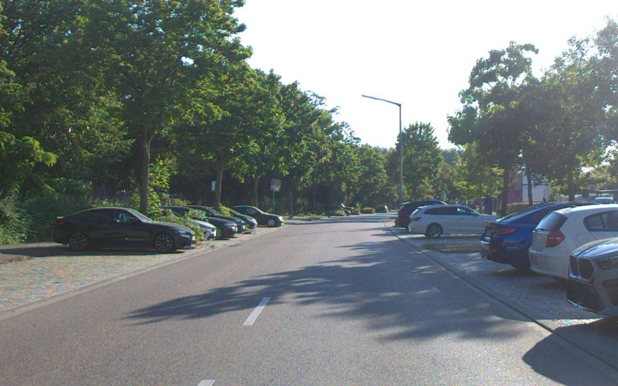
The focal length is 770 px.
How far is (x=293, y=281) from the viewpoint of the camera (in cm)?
1561

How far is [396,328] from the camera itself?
9.58 metres

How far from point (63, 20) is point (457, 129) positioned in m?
18.3

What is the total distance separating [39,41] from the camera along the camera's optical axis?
38.4 meters

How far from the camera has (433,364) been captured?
24.1 ft

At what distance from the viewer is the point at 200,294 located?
44.7ft

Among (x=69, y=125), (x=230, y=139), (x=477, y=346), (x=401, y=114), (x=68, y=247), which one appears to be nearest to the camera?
(x=477, y=346)

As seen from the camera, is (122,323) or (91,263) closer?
(122,323)

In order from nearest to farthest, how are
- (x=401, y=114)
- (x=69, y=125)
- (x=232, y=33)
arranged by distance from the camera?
(x=232, y=33)
(x=69, y=125)
(x=401, y=114)

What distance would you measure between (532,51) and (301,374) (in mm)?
21237

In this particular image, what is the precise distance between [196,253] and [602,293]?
2039cm

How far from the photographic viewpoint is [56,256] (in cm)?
2525

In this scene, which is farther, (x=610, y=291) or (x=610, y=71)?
(x=610, y=71)

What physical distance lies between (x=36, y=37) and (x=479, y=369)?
3204cm

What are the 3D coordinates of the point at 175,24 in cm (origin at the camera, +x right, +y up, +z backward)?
(-465, 563, -2738)

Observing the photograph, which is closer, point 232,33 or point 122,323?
point 122,323

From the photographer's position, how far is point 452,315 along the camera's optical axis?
34.6 feet

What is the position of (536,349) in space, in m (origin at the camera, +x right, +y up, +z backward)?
(2.48, -1.63, -8.22)

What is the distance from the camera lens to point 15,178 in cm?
3179

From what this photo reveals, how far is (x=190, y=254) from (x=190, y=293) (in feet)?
44.9

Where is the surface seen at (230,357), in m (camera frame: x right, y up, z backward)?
(-0.78, -1.56, -7.74)

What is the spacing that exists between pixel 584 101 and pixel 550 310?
1818 centimetres

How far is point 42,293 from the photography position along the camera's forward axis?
14.8 m
